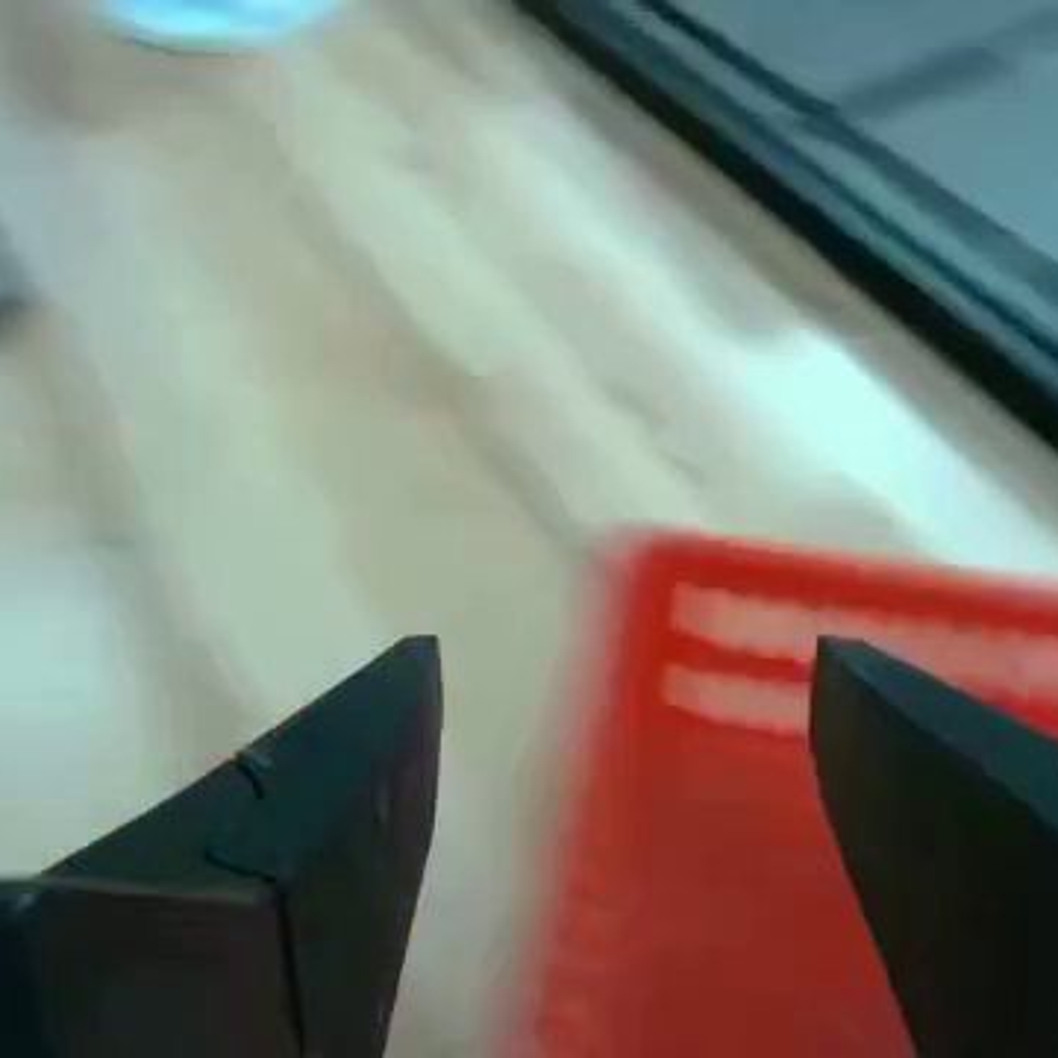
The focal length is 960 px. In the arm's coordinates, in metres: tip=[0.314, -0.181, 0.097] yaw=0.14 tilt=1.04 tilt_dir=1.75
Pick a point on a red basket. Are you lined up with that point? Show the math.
Red basket: at (706, 944)
Going straight down, the gripper lands at: (641, 948)
Error right in the image ≈ 0.013 m
Error up in the image ≈ 0.000 m
Image right, in the arm's axes = (cos(yaw), sin(yaw)) = (cos(0.14), sin(0.14)) = (0.990, 0.140)
Image up, in the arm's axes = (-sin(yaw), cos(yaw)) = (-0.140, 0.990)
Move = error right · image right + error up · image up = 0.013 · (0.990, 0.140) + 0.000 · (-0.140, 0.990) = (0.013, 0.002) m
Target = tip + move = (0.314, -0.181) + (0.013, 0.002) = (0.327, -0.179) m
Distance to move = √(0.013² + 0.002²) = 0.013 m
Lined up (within 0.02 m)? 0.013 < 0.02, so yes
